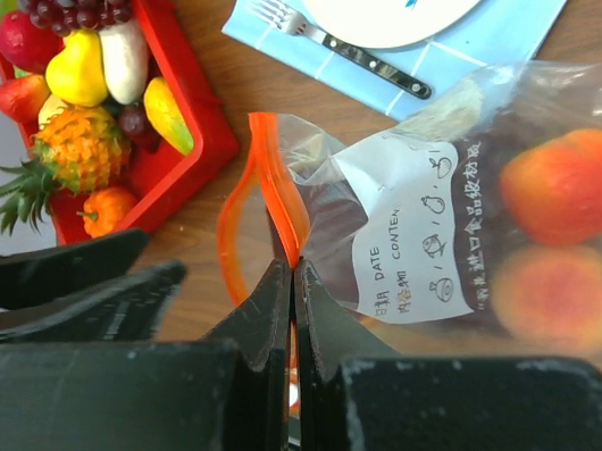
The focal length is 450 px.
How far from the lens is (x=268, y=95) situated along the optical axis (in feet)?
1.551

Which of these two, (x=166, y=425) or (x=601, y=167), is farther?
(x=601, y=167)

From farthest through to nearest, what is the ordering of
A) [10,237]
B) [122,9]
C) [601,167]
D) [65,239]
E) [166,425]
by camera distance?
[10,237]
[65,239]
[122,9]
[601,167]
[166,425]

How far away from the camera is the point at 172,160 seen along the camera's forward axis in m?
0.554

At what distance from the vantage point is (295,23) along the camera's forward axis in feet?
1.440

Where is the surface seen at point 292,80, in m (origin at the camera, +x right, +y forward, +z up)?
(-0.009, 0.454, 0.149)

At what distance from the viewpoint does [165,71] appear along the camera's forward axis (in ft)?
1.457

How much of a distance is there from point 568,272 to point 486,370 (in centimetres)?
27.8

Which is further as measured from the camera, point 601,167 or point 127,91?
point 127,91

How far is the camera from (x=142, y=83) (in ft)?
1.736

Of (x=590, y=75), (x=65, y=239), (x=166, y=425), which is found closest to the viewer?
(x=166, y=425)

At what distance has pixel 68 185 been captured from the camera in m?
0.535

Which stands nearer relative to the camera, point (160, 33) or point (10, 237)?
point (160, 33)

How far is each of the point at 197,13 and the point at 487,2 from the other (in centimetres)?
33.1

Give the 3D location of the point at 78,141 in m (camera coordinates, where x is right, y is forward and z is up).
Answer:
(-0.259, 0.514, 0.098)

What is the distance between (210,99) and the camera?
48.1 centimetres

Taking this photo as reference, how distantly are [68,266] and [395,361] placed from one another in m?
0.273

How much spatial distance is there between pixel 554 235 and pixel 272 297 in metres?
0.216

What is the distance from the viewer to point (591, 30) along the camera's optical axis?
313 millimetres

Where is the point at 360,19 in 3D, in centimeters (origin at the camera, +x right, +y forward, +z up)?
(5.4, 39.6, 18.5)

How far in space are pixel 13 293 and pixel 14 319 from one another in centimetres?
6.7

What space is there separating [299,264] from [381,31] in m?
0.318

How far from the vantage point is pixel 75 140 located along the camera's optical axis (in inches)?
20.18
